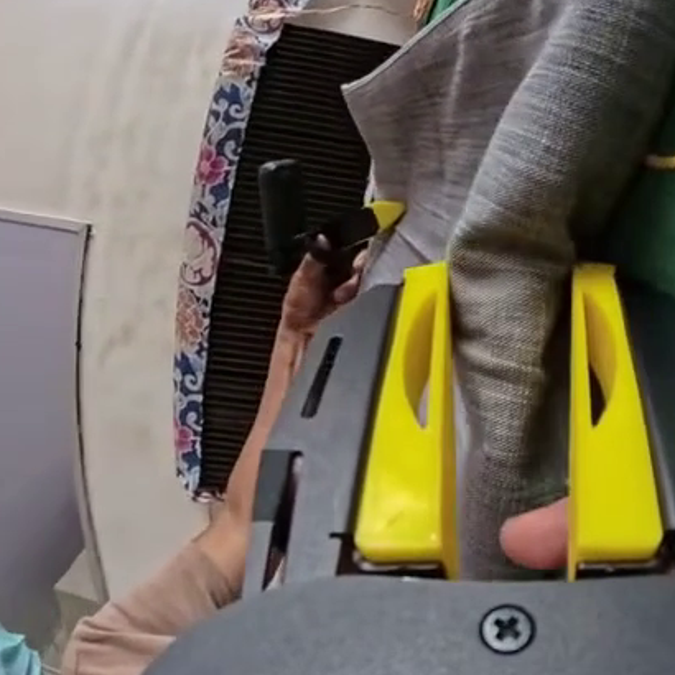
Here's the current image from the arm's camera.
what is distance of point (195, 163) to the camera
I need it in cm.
174.5 centimetres from the camera.
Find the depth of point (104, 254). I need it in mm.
Estimated at 1806 millimetres.
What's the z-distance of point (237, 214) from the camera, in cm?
Approximately 165.5 centimetres.
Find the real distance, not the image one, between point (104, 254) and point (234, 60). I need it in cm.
I'd say 87.1 centimetres.
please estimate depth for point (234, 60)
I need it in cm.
154.2 centimetres from the camera.
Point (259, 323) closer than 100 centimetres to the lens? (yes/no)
No.
